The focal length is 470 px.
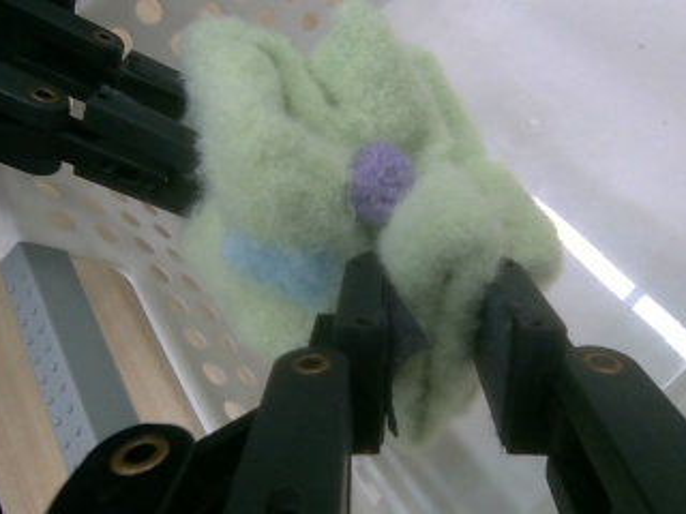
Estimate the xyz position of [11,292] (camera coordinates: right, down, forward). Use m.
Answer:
(-0.087, 0.009, 0.131)

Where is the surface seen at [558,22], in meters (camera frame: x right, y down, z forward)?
(0.085, -0.093, 0.176)

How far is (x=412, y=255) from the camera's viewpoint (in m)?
0.084

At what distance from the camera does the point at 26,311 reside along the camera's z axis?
126 mm

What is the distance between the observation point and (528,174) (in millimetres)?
165

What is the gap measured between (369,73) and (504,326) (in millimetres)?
56

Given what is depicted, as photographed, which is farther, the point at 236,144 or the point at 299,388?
the point at 236,144

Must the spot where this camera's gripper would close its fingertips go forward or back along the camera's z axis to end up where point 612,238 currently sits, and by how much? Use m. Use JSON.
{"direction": "forward", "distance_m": 0.036}

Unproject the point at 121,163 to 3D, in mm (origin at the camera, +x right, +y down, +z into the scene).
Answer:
(-54, -23, 119)

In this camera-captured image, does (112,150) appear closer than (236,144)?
No

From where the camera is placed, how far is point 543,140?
166 mm

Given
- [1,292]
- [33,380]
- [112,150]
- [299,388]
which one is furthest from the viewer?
[1,292]

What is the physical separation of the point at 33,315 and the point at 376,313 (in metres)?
0.098

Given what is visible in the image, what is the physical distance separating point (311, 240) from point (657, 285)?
11.5 centimetres

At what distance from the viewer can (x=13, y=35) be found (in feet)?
0.435

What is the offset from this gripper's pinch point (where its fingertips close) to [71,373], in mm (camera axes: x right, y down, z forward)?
(-82, 21, 3)

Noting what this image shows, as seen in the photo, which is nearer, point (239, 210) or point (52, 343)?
point (239, 210)

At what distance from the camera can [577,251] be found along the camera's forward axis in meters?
0.151

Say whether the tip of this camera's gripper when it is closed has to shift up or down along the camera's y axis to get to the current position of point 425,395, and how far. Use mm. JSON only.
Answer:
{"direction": "down", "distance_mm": 21}

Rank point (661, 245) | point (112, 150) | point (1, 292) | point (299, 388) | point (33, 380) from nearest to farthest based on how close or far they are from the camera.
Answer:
point (299, 388) < point (112, 150) < point (661, 245) < point (33, 380) < point (1, 292)

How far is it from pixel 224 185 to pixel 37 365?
0.070 m

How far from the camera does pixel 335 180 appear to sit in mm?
89

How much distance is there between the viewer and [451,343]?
0.286 ft

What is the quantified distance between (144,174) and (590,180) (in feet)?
0.458

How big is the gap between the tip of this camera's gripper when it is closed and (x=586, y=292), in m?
0.071

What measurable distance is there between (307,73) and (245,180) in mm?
29

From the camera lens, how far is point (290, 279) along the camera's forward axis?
9.6 cm
